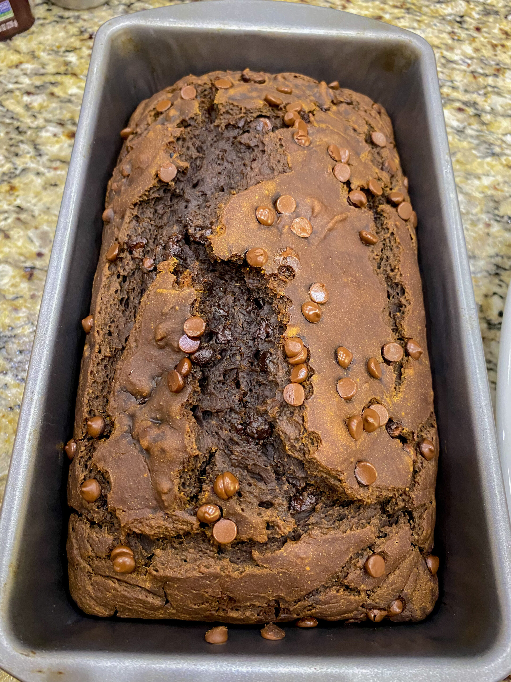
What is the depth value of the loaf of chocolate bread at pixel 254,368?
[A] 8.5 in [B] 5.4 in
[A] 8.5 in
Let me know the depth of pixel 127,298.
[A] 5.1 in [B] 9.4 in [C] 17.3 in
[B] 9.4 in
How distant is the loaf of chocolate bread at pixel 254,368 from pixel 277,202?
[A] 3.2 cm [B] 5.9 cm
[B] 5.9 cm
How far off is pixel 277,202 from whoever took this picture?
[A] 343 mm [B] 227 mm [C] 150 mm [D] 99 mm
[B] 227 mm
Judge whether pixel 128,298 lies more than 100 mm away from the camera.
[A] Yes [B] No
[A] Yes
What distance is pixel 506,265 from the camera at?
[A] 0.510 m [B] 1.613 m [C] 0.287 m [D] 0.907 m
[C] 0.287 m
